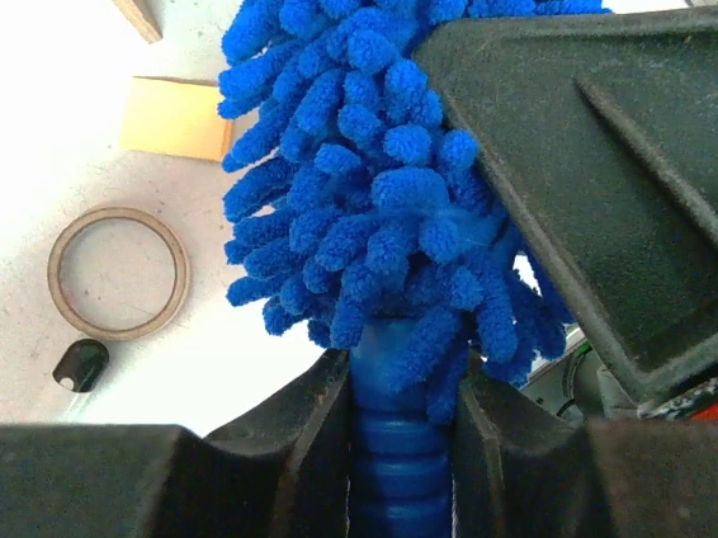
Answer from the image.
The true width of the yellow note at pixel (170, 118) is 2.0 in.
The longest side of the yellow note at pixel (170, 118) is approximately 3.0 in.
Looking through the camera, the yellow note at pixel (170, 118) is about 13.9 in away.
